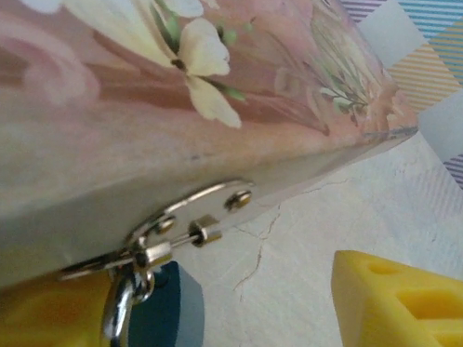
Prompt: Reading the picture as a north-up map, is the padlock at pixel (153, 311) further north than the metal hasp at pixel (191, 220)?
Response: no

Prompt: Scanning this photo from top to bottom, which do you reach first, the padlock at pixel (153, 311) or the metal hasp at pixel (191, 220)?
Response: the metal hasp

Prompt: If the image centre were the origin and the x-axis pointed left, would the padlock at pixel (153, 311)'s x value be positive or negative?
Response: positive

